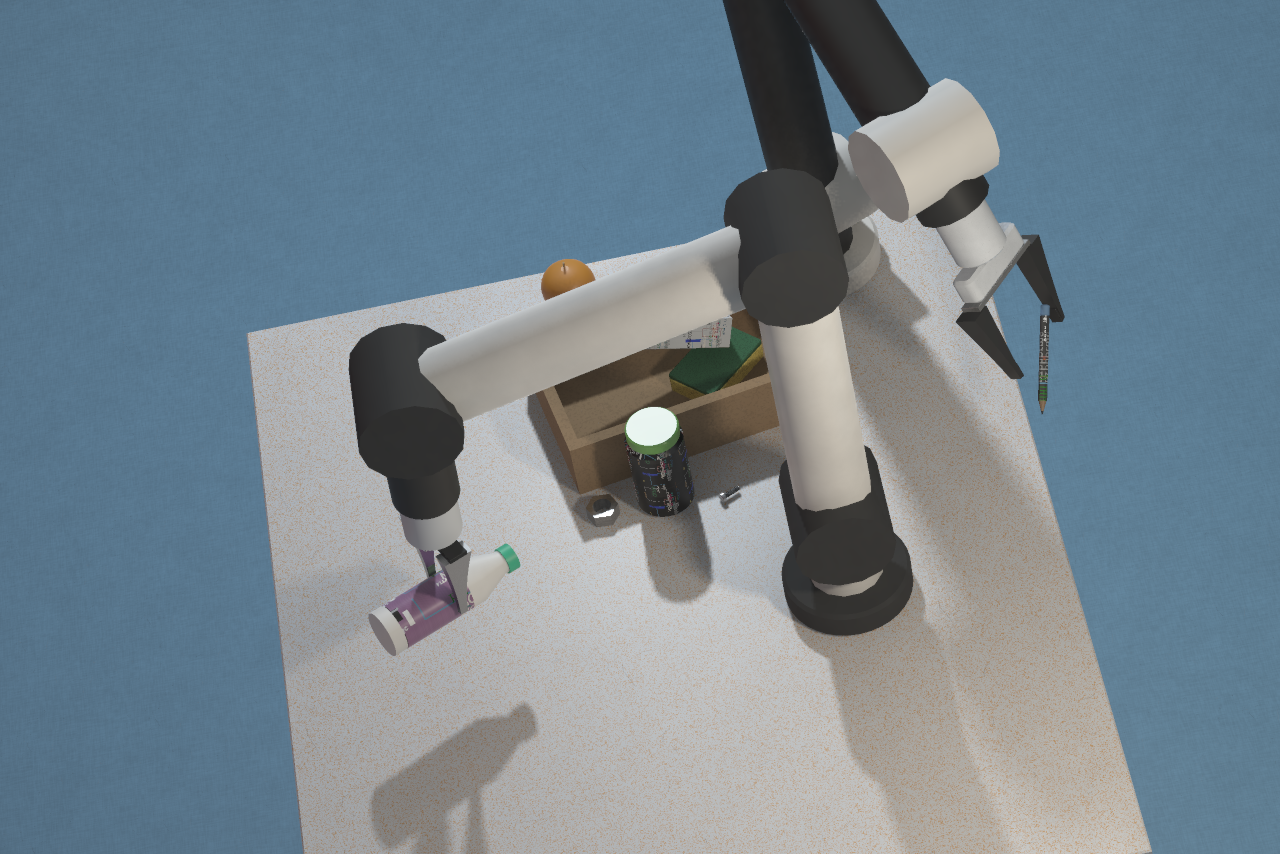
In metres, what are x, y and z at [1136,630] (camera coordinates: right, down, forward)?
(0.661, 0.271, 5.381)

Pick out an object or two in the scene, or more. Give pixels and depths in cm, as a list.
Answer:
- nut (602,504): 451.4 cm
- pencil (1043,356): 430.2 cm

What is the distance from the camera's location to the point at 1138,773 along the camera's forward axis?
522.7cm

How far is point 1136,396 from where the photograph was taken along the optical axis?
222.57 inches

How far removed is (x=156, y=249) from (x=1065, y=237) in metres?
1.37

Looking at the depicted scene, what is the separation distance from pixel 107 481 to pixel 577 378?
4.486ft

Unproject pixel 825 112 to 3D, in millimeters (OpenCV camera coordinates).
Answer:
(209, -355, 4559)

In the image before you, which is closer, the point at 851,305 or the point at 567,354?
the point at 567,354

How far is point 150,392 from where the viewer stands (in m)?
5.93

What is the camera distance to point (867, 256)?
4.67m

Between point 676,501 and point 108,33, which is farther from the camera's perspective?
point 108,33

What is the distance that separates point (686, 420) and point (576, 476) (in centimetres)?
13.8

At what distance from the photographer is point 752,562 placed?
4.44 metres

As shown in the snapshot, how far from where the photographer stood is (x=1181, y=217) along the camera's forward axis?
5868 mm

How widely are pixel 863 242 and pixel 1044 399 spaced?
0.46 m

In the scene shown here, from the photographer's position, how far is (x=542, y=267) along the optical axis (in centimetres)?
598.3

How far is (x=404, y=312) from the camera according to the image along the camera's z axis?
15.633 ft

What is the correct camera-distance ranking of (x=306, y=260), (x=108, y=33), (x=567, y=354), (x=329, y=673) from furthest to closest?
(x=108, y=33), (x=306, y=260), (x=329, y=673), (x=567, y=354)
